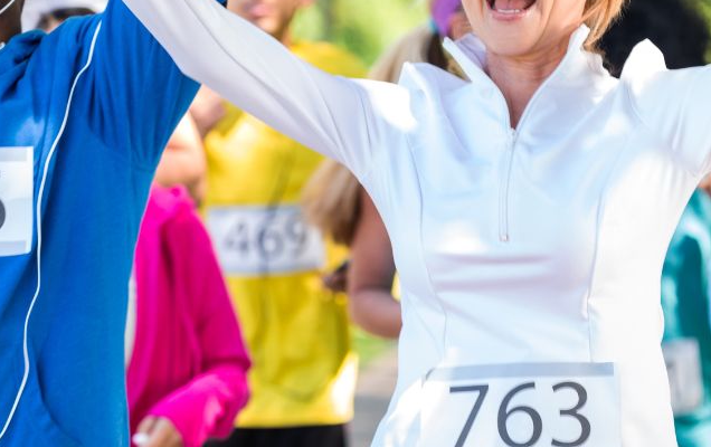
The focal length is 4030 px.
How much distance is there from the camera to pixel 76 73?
6357 millimetres

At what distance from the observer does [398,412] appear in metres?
5.77

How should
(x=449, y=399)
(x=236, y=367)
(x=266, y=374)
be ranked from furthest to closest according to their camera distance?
(x=266, y=374), (x=236, y=367), (x=449, y=399)

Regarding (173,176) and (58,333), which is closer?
(58,333)

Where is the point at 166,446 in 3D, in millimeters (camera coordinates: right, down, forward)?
(-373, 439, 7969)

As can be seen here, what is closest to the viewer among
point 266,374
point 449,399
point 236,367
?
point 449,399

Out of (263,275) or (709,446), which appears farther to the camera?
(263,275)

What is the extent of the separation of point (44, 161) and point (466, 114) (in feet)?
2.23

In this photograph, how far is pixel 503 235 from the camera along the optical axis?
570 cm

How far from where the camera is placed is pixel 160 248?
29.2 ft

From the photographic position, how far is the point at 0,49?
6.43m

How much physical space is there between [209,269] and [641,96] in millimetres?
3116

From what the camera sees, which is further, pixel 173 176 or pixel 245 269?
pixel 245 269

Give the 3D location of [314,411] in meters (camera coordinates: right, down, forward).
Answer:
(-0.11, 0.51, 10.91)

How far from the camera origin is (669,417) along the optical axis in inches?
231

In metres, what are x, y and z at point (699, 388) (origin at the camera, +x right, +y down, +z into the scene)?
(0.80, 0.39, 9.41)

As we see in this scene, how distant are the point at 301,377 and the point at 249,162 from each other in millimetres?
726

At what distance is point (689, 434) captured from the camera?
9370 mm

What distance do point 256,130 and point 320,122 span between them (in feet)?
17.8

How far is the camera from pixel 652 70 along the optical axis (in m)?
6.10

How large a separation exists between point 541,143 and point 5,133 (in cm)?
90

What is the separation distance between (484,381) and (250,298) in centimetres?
556

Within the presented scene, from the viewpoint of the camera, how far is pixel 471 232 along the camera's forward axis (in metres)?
5.73
